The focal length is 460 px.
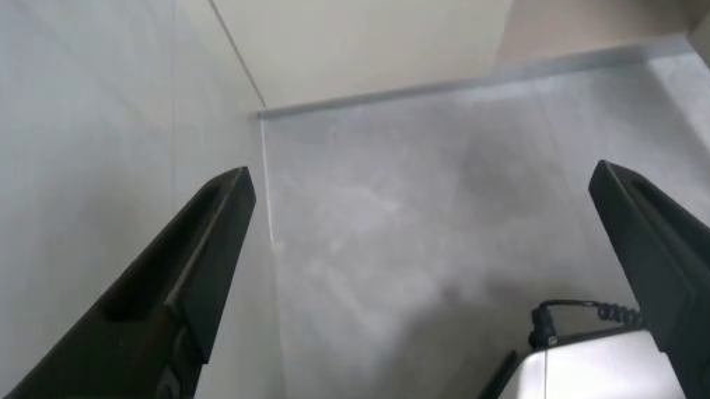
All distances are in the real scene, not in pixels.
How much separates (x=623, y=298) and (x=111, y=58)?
82.2 cm

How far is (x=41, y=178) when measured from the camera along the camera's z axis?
287 millimetres

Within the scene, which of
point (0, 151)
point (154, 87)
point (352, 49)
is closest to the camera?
point (0, 151)

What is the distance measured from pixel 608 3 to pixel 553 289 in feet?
1.776

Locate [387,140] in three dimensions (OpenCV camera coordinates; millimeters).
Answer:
(64, -114, 897)

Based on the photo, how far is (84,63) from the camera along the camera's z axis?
34.3 cm

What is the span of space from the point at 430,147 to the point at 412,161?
47 millimetres

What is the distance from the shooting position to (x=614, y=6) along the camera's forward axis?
818 millimetres

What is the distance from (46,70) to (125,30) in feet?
0.405

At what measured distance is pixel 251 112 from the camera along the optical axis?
2.713 feet

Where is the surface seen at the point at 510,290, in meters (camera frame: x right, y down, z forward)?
(0.275, 0.161, 0.792)

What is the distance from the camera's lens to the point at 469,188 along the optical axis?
2.815ft

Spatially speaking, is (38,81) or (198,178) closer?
(38,81)

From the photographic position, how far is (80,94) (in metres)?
0.334

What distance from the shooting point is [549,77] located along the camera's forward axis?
913 mm

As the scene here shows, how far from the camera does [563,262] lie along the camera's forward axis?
2.621 ft

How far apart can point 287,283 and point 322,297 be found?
0.068 metres

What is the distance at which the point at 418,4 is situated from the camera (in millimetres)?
625

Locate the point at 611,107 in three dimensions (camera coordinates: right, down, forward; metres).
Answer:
(0.517, -0.187, 0.887)

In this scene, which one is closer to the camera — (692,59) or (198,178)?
(198,178)

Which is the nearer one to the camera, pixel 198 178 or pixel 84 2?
pixel 84 2

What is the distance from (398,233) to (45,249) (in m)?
0.616

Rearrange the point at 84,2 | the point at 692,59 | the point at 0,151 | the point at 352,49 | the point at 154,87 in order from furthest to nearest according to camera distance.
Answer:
the point at 692,59 > the point at 352,49 > the point at 154,87 > the point at 84,2 > the point at 0,151
